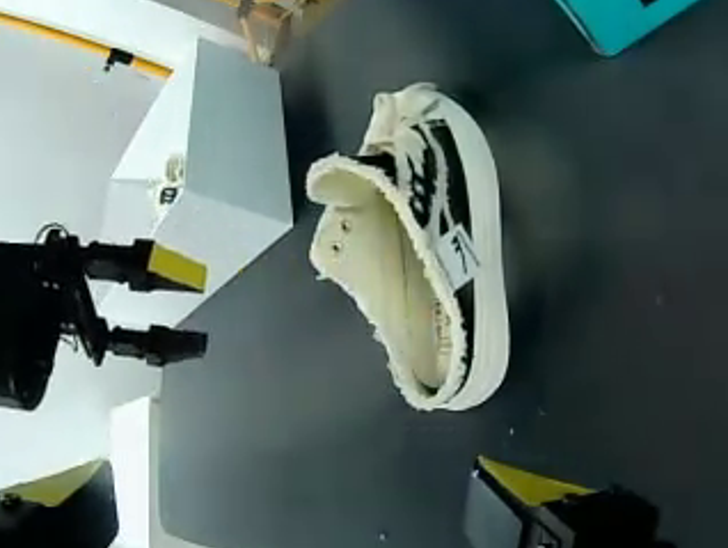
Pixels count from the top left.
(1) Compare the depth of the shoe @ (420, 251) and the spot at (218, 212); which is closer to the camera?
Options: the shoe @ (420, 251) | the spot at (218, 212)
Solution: the shoe @ (420, 251)
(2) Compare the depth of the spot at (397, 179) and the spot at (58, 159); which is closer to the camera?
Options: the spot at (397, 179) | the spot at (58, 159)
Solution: the spot at (397, 179)
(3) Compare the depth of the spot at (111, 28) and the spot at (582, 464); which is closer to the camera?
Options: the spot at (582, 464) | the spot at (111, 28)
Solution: the spot at (582, 464)
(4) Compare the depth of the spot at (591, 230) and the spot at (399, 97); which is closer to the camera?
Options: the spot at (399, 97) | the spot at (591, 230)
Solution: the spot at (591, 230)
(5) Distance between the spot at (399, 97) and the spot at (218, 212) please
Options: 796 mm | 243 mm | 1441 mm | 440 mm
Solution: 243 mm
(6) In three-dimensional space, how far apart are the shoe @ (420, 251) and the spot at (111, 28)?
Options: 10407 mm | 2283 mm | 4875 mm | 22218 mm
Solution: 2283 mm
